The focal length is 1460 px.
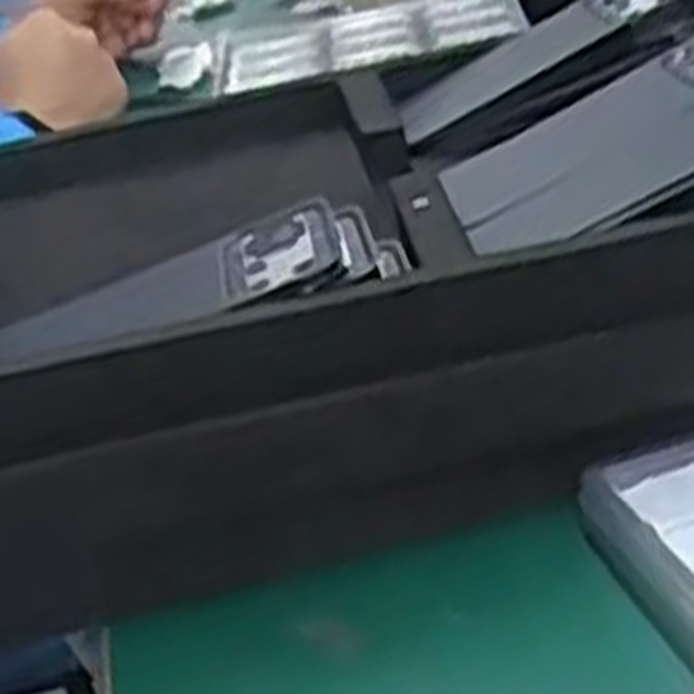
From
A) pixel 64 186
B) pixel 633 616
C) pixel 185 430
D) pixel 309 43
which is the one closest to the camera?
pixel 633 616

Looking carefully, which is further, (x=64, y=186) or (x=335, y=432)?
(x=64, y=186)

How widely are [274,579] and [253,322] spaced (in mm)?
98

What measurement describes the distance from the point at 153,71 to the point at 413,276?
73.1 cm

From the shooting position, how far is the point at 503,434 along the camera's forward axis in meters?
0.528

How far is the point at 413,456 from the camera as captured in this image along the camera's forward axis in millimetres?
531

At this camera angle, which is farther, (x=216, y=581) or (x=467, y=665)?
(x=216, y=581)

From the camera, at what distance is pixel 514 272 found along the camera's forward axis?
20.26 inches

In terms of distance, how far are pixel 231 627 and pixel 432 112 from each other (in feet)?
0.992

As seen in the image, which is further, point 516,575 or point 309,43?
point 309,43

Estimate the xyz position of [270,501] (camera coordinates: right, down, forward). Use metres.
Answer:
(-0.028, 0.056, 0.533)

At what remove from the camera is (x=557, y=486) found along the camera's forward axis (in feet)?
1.754

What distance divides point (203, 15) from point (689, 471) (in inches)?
38.18

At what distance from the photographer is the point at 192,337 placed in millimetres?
517

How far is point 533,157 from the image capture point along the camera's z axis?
62.4 cm

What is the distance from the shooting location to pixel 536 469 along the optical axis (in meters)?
0.534

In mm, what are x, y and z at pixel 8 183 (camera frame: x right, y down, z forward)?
(-166, -80, 753)

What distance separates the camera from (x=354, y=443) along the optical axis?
0.529 metres

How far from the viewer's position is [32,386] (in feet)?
1.698

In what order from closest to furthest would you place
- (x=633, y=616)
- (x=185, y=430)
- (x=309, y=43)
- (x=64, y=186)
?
(x=633, y=616) < (x=185, y=430) < (x=64, y=186) < (x=309, y=43)

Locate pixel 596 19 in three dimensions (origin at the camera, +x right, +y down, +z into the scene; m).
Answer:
(0.120, -0.157, 0.714)

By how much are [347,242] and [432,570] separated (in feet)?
0.426

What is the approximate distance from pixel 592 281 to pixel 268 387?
0.395 feet
